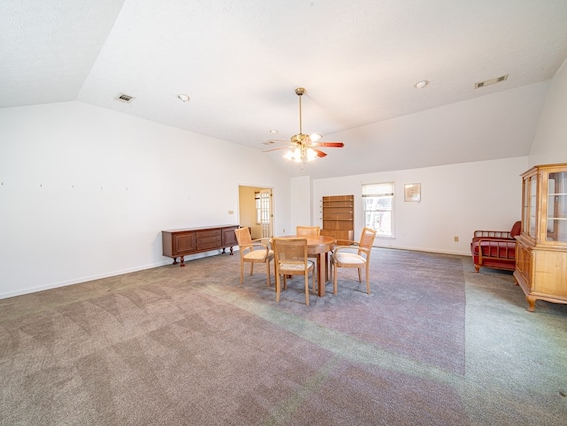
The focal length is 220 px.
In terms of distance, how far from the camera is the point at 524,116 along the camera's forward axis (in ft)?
12.7

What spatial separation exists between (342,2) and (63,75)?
133 inches

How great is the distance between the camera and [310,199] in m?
7.83

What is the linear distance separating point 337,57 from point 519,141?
172 inches

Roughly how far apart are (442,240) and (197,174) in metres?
6.25

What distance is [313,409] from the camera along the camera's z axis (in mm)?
1377

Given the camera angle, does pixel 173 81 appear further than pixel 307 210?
No

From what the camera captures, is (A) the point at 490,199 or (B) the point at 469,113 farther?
(A) the point at 490,199

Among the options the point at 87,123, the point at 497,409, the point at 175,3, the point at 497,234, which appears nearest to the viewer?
the point at 497,409

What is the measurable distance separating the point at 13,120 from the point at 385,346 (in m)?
5.50

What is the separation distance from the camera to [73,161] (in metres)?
3.66

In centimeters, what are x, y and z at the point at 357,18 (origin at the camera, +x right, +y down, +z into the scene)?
(67, -178, 205)

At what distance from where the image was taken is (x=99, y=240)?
3.93 m

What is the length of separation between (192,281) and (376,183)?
18.0 feet

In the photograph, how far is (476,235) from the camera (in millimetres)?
4998

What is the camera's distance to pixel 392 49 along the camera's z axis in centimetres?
246

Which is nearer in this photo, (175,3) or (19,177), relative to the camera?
(175,3)

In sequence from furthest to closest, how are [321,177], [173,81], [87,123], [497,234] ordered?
[321,177] > [497,234] > [87,123] > [173,81]

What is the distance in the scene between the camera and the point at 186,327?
2346mm

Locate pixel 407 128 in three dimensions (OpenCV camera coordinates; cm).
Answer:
(258, -177, 469)

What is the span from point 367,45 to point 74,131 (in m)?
4.51

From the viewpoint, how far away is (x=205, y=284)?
361 centimetres

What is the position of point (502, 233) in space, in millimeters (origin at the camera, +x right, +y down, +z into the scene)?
(4574, 434, 4690)
